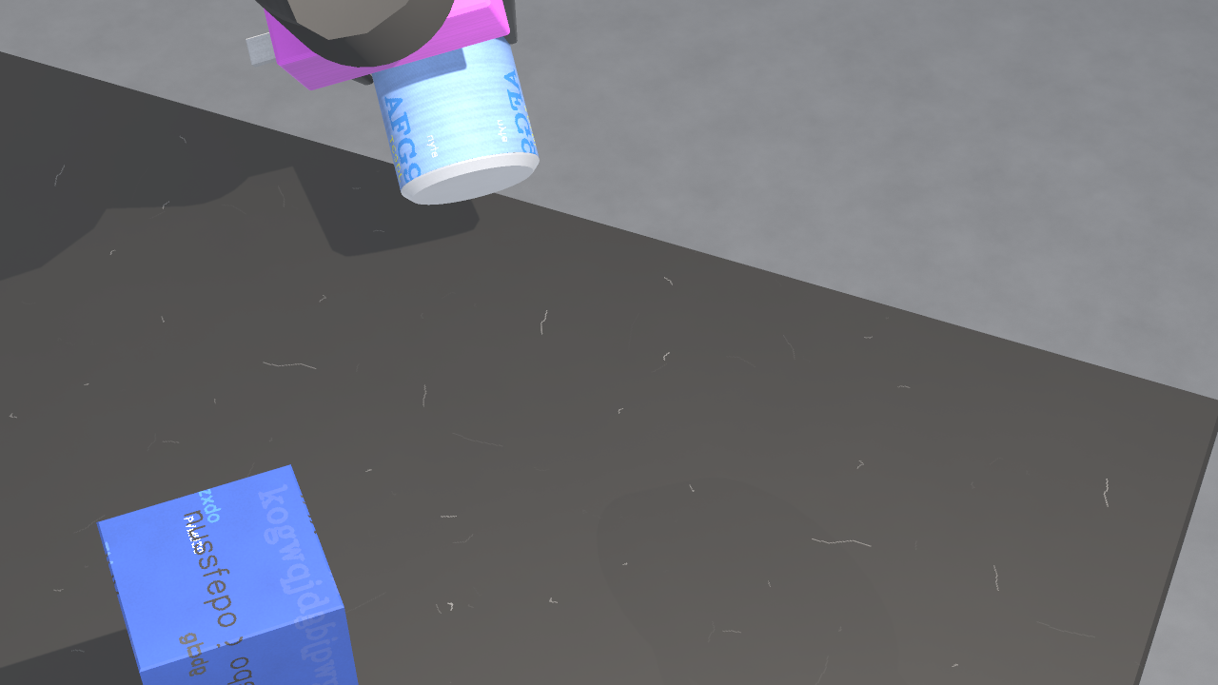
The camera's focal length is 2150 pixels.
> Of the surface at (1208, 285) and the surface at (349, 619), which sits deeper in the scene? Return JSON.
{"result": "surface at (1208, 285)"}
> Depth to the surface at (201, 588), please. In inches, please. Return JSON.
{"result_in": 29.3}
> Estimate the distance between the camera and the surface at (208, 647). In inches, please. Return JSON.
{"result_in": 28.6}
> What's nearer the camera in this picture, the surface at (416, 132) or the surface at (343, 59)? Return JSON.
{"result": "surface at (343, 59)"}
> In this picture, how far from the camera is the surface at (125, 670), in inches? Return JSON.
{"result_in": 37.6}
